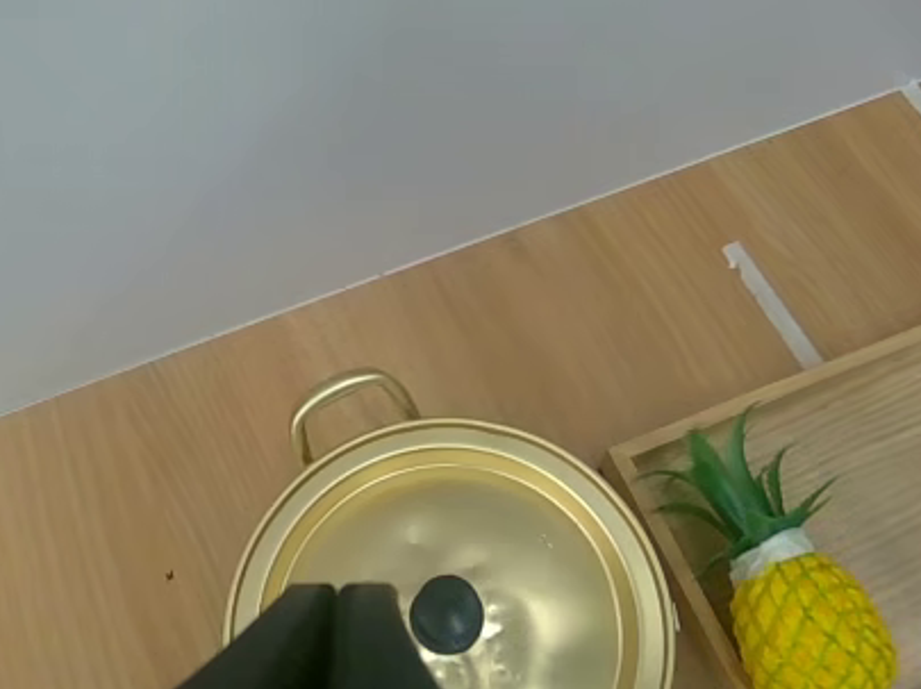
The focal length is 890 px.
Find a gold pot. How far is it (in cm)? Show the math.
Pixel: (537, 608)
Endpoints: (287, 493), (672, 678)
Size in the image = sqrt((672 - 287)^2 + (678 - 493)^2) = 427 px
Actual size ≈ 16.7 cm
Distance from the camera = focal length * actual size / size in the image = 890 * 16.7 / 427 = 34.8 cm
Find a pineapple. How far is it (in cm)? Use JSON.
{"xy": [815, 642], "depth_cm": 34.1}
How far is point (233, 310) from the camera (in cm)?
46.8
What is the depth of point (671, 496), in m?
0.427
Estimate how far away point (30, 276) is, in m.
0.381
